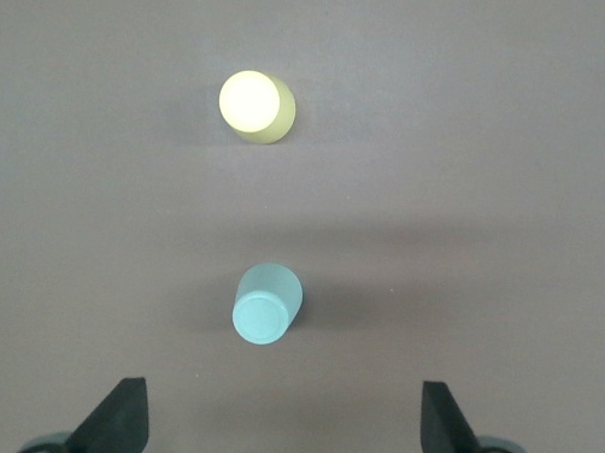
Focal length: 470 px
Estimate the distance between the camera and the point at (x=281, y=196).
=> 52.9 centimeters
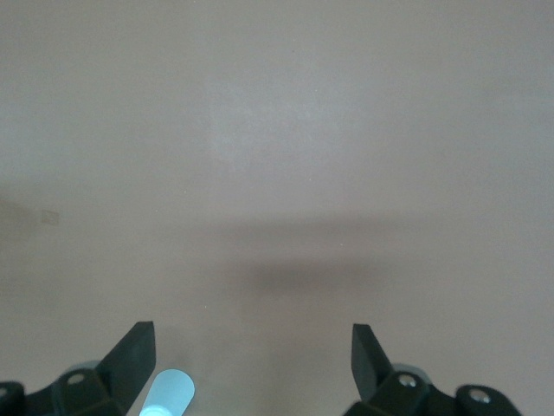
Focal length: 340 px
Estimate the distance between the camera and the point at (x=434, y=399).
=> 10.2 centimeters
